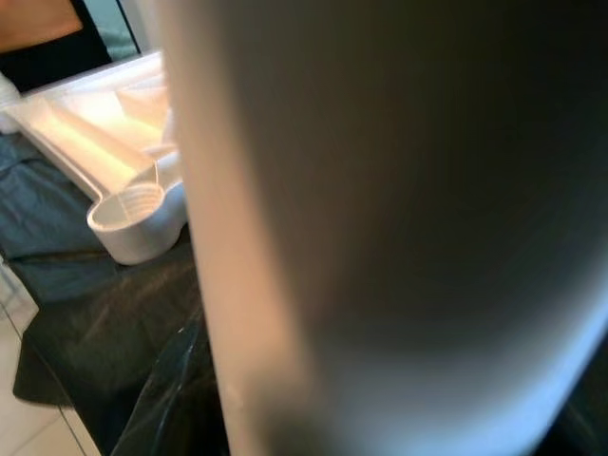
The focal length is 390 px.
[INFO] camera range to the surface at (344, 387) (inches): 2.4
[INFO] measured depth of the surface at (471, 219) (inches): 2.2
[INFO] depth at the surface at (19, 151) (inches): 16.3
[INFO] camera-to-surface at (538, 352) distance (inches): 2.6
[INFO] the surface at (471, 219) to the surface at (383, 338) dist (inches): 0.9
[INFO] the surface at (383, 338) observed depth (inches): 2.4
